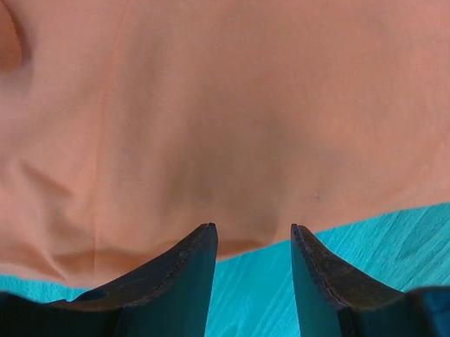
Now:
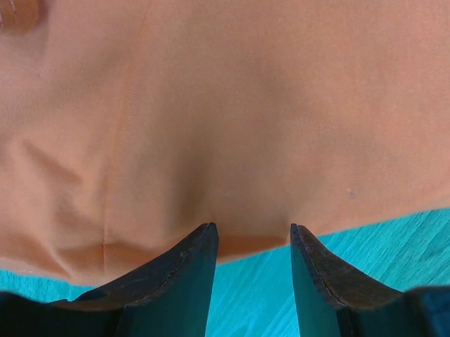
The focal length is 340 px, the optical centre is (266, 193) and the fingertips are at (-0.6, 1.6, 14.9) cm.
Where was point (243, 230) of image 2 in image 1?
[222, 234]
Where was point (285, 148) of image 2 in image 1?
[250, 158]
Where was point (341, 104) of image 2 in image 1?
[297, 116]
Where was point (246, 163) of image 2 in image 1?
[217, 173]
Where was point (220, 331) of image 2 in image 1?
[211, 331]
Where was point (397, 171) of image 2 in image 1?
[359, 175]
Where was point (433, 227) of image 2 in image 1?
[405, 227]
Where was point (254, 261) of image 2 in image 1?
[236, 263]
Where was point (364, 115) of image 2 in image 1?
[320, 125]
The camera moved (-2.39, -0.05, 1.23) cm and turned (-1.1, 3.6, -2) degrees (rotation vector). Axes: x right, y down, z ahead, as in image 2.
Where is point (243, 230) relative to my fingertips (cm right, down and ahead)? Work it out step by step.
In image 1: (222, 234)
Lens distortion: small
Corrected for the turn = (222, 234) rotated by (1.1, -3.6, 2) degrees = (199, 226)
Shift in x = 199 - 243 = -44 px
Pixels from centre = 199 - 266 = -67 px
Depth = (focal length * move right - pixels from centre * move ahead) / shift = (340 * (-2.39) - (-67) * 1.23) / (-44) = (-812.6 - (-82.41)) / (-44) = -730.19 / (-44) = 16.6 cm
Right of the camera = (x - centre x) * depth / focal length = (243 - 266) * 16.6 / 340 = -1.1 cm
Down from the camera = (y - centre y) * depth / focal length = (230 - 193) * 16.6 / 340 = 1.8 cm
Offset = (right, down, depth) - fingertips = (-1.1, 1.8, 16.6) - (-0.6, 1.6, 14.9) = (-0.5, 0.2, 1.7) cm
Would closing now pinch that exact spot? maybe
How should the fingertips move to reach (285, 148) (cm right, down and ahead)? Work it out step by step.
In image 1: (250, 158)
Lens distortion: small
Corrected for the turn = (250, 158) rotated by (1.1, -3.6, 2) degrees = (230, 150)
Shift in x = 230 - 285 = -55 px
Pixels from centre = 230 - 266 = -36 px
Depth = (focal length * move right - pixels from centre * move ahead) / shift = (340 * (-2.39) - (-36) * 1.23) / (-55) = (-812.6 - (-44.28)) / (-55) = -768.32 / (-55) = 14.0 cm
Right of the camera = (x - centre x) * depth / focal length = (285 - 266) * 14.0 / 340 = 0.8 cm
Down from the camera = (y - centre y) * depth / focal length = (148 - 193) * 14.0 / 340 = -1.9 cm
Offset = (right, down, depth) - fingertips = (0.8, -1.9, 14.0) - (-0.6, 1.6, 14.9) = (1.4, -3.5, -0.9) cm
Would closing now pinch that exact spot? no
